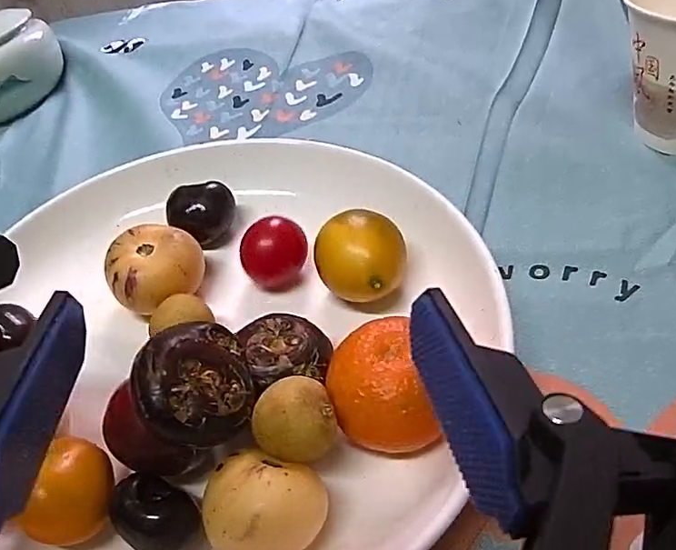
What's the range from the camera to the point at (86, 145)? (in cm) 37.8 cm.
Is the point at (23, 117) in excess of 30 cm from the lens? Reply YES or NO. YES.
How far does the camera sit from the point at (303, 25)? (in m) 0.445 m.
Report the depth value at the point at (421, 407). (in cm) 17.4 cm.
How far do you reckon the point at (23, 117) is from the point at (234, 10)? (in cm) 24.0 cm.
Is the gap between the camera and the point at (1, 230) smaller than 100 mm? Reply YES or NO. NO.
